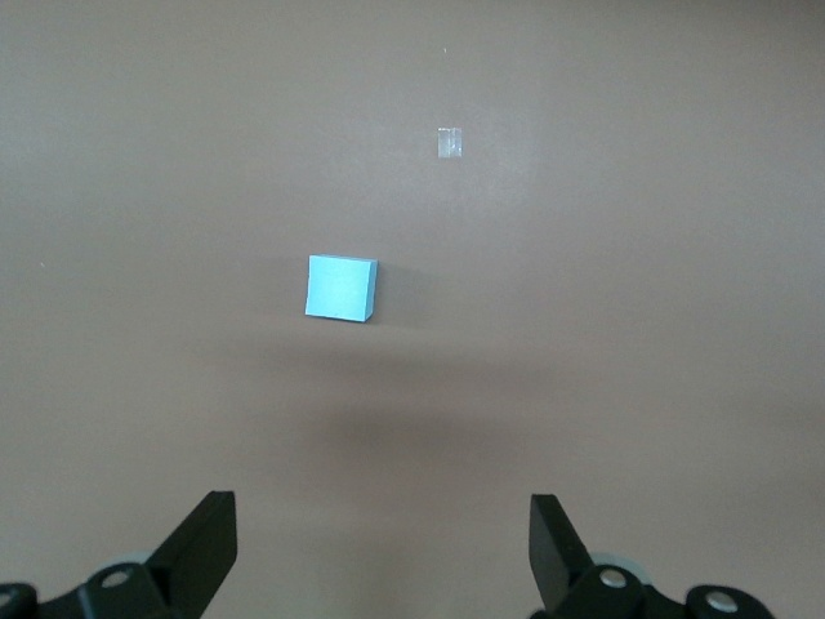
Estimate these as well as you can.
How far forward of the tool tip is the blue block, along the tool axis? No need to be exact.
Answer: Roughly 36 centimetres
In the image seen by the wrist camera, must the arm shift upward or downward to aim at the blue block?
Answer: Up
How far to the side of the end effector does the blue block lie? No need to be exact.
Answer: Left: 7 centimetres
